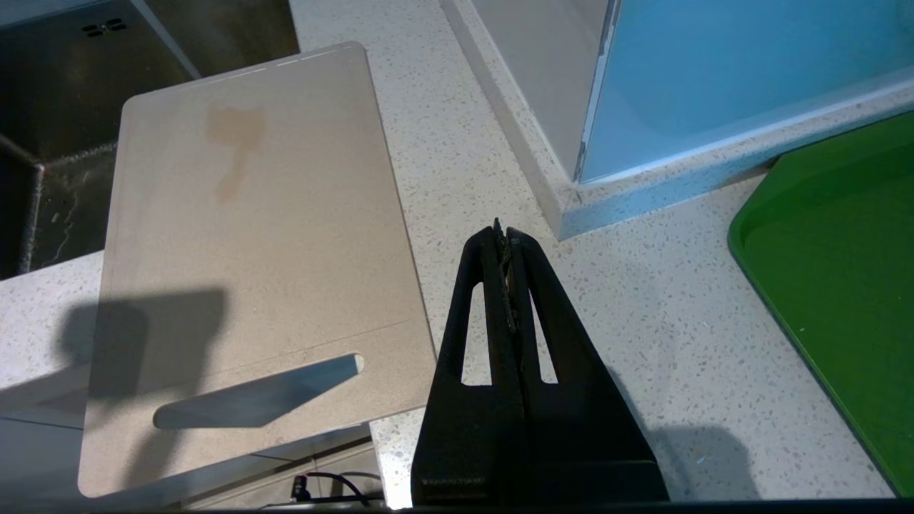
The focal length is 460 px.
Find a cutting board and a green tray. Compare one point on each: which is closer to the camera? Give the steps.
Cutting board: at (242, 250), depth ~ 38.2 cm
Green tray: at (842, 286), depth ~ 31.4 cm
Compare the depths: 31.4 < 38.2
Answer: green tray
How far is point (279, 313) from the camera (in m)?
0.35
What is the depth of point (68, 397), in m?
0.42
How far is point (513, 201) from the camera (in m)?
0.38
